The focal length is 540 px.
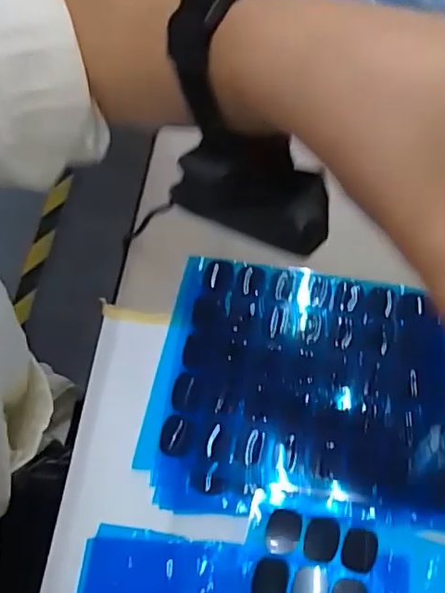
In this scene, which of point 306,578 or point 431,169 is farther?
point 306,578

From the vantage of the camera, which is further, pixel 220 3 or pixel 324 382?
pixel 324 382

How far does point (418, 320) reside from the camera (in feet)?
1.14

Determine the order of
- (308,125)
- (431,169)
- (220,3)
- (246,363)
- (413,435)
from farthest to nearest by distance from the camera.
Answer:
(246,363) → (413,435) → (220,3) → (308,125) → (431,169)

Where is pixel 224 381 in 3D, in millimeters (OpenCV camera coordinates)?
(4, 55, 341)

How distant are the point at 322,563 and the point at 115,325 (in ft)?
0.65

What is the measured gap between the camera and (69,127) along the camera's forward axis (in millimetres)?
276

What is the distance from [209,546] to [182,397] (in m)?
0.09

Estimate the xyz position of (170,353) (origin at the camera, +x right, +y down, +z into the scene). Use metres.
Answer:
(-0.031, 0.038, 0.353)

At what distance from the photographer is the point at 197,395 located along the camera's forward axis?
337mm

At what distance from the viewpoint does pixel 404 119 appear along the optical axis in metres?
0.13

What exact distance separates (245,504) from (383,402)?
0.11 metres

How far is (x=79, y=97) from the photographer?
0.865ft

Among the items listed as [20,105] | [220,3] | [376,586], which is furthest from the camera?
[376,586]

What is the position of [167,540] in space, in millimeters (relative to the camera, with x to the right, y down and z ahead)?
(-30, 141, 304)

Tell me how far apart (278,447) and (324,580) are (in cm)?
8.0

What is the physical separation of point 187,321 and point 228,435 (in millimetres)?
81

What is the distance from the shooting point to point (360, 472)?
308mm

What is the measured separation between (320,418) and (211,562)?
0.344 feet

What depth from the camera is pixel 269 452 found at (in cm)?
31.8

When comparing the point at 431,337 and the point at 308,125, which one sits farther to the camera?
the point at 431,337

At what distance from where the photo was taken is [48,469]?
43.1 centimetres

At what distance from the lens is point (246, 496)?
0.30 metres
